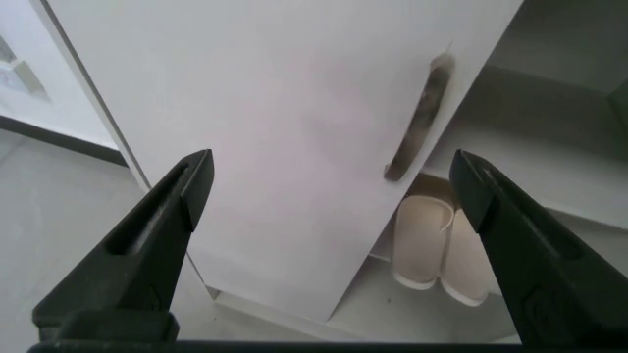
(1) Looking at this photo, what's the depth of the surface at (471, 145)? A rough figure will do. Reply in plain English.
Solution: The camera is 365 mm from the surface at (471, 145).
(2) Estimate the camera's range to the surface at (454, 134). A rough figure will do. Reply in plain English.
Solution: About 374 mm from the camera.
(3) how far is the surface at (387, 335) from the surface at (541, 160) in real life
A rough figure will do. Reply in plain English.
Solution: Close to 406 mm.
